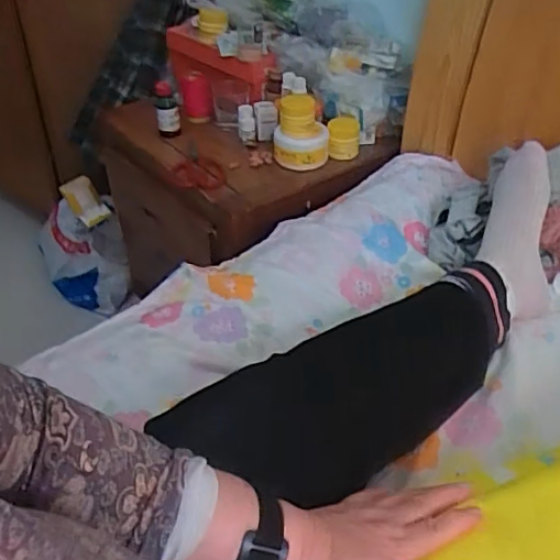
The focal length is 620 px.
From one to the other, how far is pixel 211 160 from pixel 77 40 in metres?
0.618

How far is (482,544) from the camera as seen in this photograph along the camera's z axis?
480 millimetres

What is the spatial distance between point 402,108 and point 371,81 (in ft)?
0.239

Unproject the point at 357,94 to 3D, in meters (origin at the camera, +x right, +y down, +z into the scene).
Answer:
(0.139, -0.335, 1.119)

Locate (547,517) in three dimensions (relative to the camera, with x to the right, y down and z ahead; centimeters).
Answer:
(20.5, 18.2, 48.2)

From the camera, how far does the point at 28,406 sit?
0.375 metres

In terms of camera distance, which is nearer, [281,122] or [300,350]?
[300,350]

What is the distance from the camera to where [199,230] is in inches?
43.06

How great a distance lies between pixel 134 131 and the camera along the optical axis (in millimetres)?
1241

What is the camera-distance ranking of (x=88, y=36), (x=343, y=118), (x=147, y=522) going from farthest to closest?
1. (x=88, y=36)
2. (x=343, y=118)
3. (x=147, y=522)

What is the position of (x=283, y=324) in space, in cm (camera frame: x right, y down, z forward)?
(0.4, 5.5, 78.4)

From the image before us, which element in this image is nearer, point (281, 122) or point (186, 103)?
point (281, 122)

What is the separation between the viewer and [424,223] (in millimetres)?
922

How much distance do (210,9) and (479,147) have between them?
24.70 inches

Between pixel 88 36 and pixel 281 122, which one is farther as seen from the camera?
pixel 88 36

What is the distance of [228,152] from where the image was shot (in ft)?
3.716

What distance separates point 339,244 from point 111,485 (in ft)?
1.889

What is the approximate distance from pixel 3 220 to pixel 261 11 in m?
1.170

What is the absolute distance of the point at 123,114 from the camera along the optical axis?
127.8 centimetres

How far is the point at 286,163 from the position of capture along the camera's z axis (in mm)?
1094

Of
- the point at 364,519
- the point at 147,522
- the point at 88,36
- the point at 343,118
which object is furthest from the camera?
the point at 88,36

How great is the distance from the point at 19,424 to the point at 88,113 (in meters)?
1.344

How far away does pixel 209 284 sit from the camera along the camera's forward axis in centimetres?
84.0
